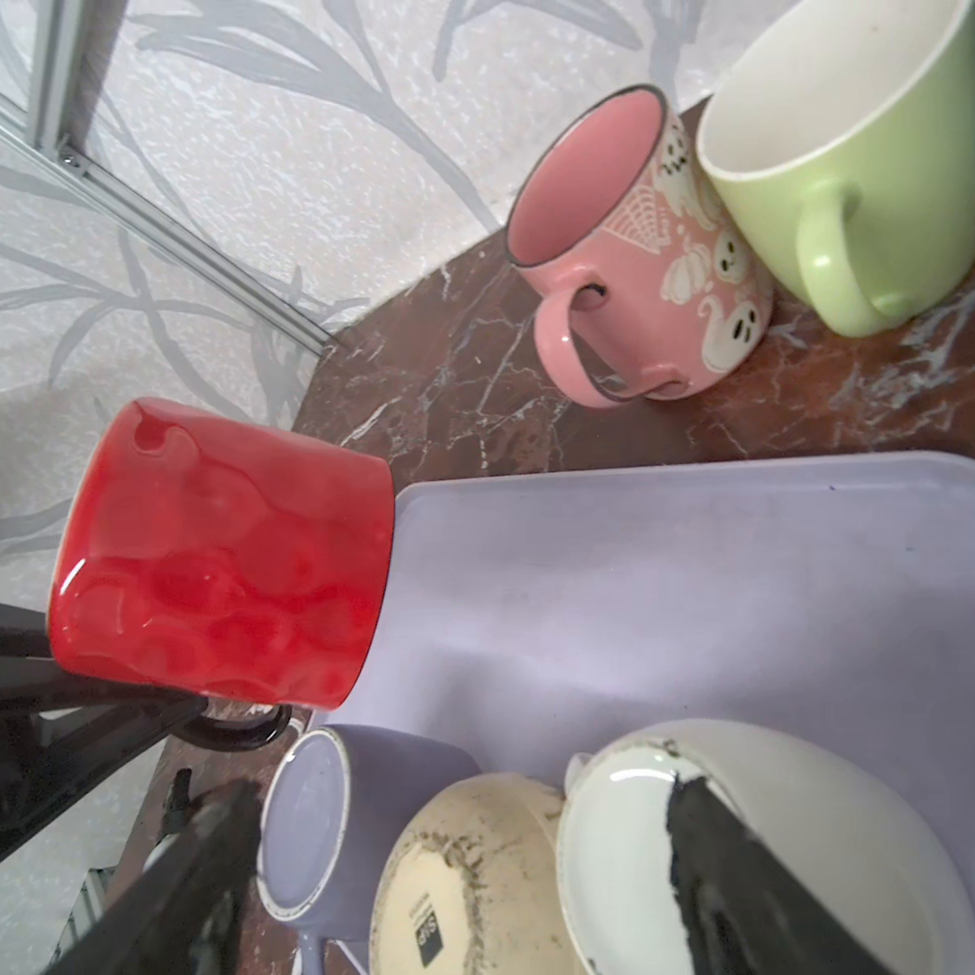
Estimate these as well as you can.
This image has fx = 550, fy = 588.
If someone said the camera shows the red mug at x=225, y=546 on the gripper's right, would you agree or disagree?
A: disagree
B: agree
A
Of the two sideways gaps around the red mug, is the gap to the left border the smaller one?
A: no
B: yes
B
